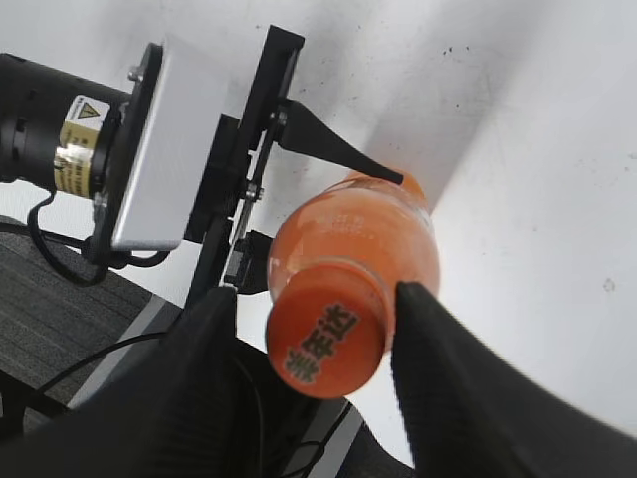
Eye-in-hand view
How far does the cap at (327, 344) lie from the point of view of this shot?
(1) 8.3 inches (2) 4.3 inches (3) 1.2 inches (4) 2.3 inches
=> (2)
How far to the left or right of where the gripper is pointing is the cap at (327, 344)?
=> right by 0.1 inches
